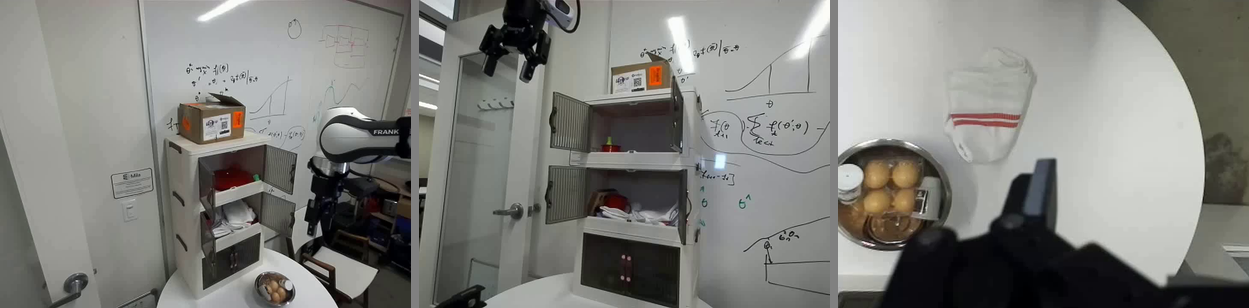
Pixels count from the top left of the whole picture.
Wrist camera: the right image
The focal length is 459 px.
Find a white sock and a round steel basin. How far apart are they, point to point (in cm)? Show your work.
White sock: pixel (983, 89), depth ≈ 77.6 cm
Round steel basin: pixel (887, 149), depth ≈ 77.7 cm
Difference across the image ≈ 19.3 cm
Depth difference = 77.7 - 77.6 = 0.1 cm
Distance = sqrt(difference across the image^2 + depth difference^2) = sqrt(19.3^2 + 0.1^2) = 19.3 cm
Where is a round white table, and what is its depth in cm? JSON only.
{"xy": [1106, 121], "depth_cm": 84.8}
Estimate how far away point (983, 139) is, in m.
0.79
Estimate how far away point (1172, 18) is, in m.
1.58
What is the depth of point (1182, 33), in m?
1.60
